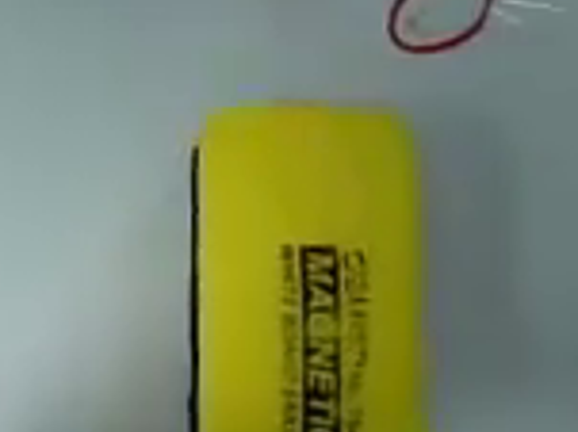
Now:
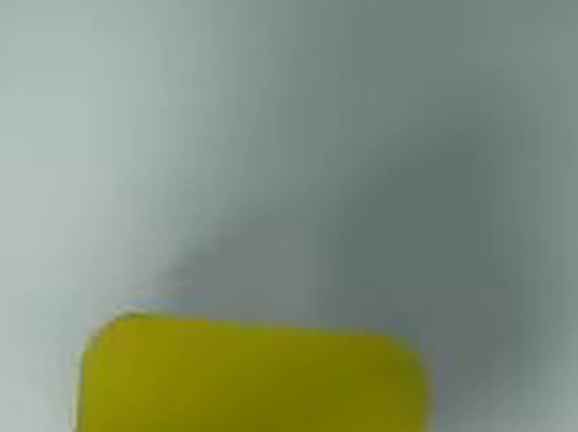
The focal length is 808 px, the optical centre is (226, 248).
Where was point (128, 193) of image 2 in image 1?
out of view
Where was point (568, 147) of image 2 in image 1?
[27, 47]
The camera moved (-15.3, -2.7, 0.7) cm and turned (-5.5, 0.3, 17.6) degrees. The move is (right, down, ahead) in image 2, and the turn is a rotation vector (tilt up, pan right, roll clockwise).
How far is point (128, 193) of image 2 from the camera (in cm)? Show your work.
Match in image 1: out of view, so can't triangulate
Estimated depth ≈ 17.5 cm
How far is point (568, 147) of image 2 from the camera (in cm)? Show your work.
Match in image 1: (27, 47)
Lens distortion: too large to triangulate
Estimated depth ≈ 18.6 cm
